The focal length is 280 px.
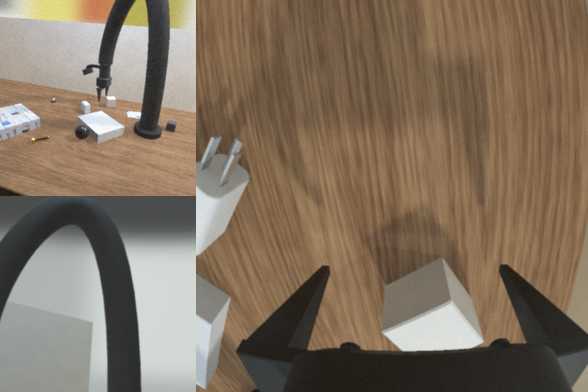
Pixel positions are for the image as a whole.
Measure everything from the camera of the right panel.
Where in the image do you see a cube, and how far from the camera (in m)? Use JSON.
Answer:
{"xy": [430, 311], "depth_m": 0.112}

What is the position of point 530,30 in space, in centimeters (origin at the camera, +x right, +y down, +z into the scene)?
(6.3, -7.6, 10.1)

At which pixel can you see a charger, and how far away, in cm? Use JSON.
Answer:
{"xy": [207, 198], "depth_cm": 9.8}

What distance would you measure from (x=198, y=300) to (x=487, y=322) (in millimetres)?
190

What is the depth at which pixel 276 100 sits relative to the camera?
4.65 inches

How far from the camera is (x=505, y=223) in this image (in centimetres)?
13.5

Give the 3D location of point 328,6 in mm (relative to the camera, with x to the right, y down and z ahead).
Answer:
(-29, -84, 102)

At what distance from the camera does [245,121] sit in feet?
0.40

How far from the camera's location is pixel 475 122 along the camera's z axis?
0.12 meters

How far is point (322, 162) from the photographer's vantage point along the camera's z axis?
12.8cm

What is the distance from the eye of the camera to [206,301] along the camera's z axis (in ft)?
0.48

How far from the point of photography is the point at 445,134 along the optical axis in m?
0.12

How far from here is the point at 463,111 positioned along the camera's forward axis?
11.7 centimetres

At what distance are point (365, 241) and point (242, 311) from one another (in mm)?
114

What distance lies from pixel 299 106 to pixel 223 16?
0.07 metres

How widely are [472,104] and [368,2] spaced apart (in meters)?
0.07
